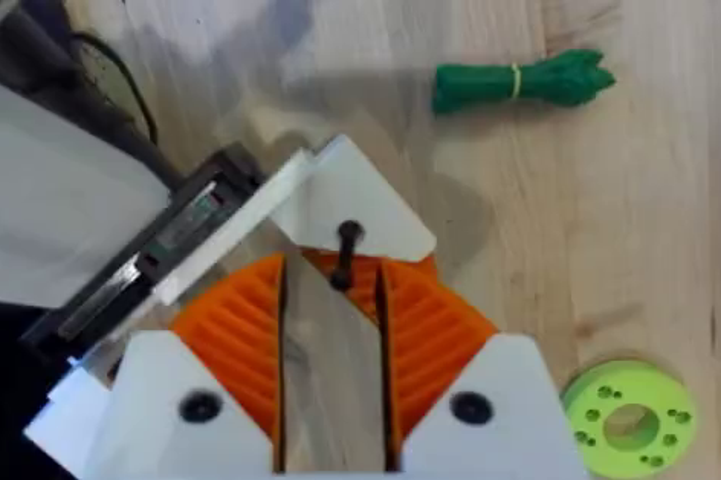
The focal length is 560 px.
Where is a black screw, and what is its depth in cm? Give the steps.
Position in the image: (350, 228)
Edge pixels: (340, 291), (352, 220)
Apparent size = √((352 - 340)² + (291 - 220)²) = 72 px
Physical size ≈ 2.7 cm
Distance from the camera = focal length · physical size / apparent size = 560 · 2.7 / 72 = 21.0 cm
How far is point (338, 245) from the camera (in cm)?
20.7
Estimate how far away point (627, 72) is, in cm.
34.5
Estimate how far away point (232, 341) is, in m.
0.139
